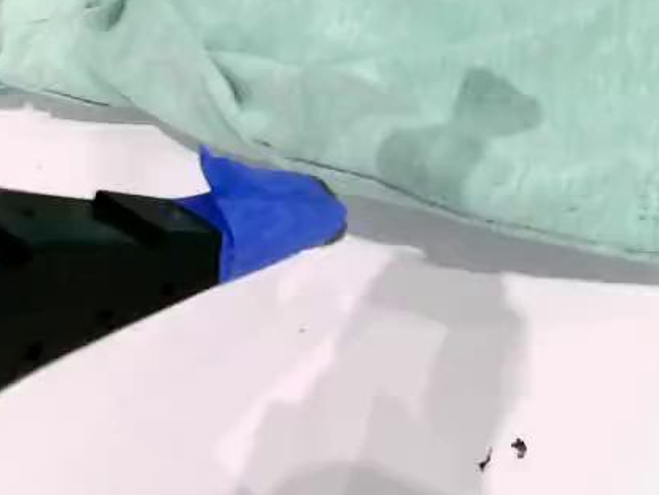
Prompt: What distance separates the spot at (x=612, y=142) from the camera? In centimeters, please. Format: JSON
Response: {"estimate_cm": 13}

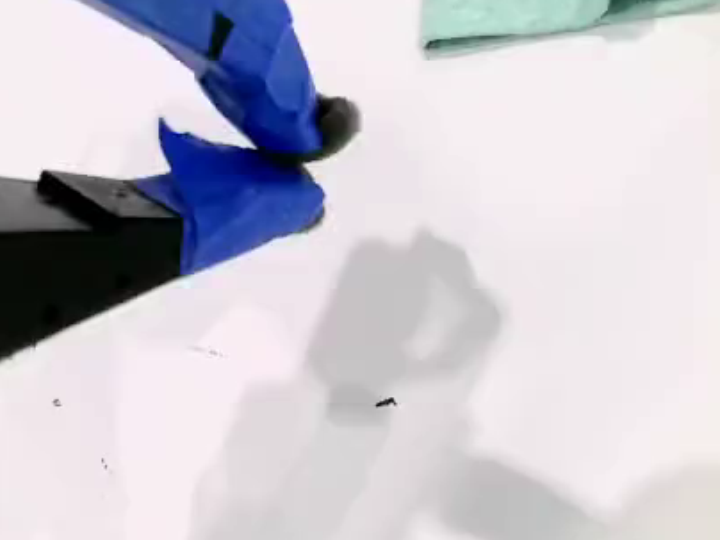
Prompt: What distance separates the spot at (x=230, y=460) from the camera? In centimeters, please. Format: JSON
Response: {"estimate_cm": 20}

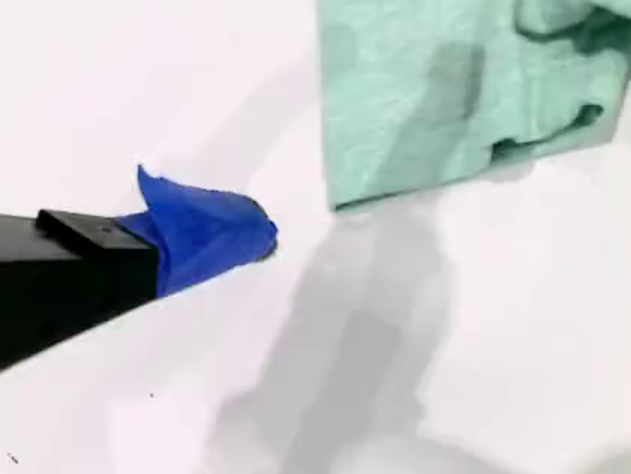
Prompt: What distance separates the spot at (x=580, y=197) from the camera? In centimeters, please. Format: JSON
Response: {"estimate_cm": 14}

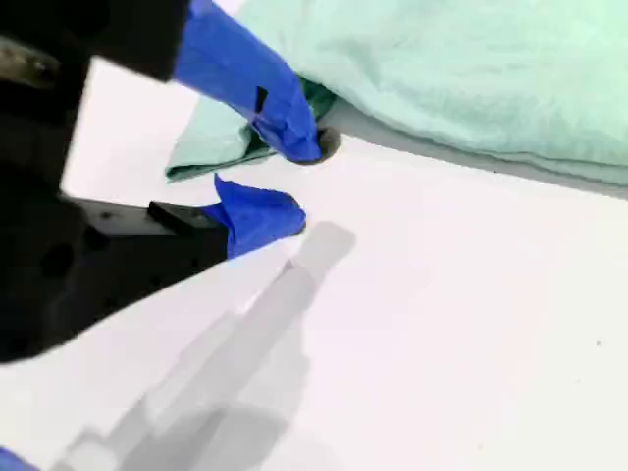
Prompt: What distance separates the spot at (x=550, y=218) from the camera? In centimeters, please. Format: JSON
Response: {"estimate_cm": 13}

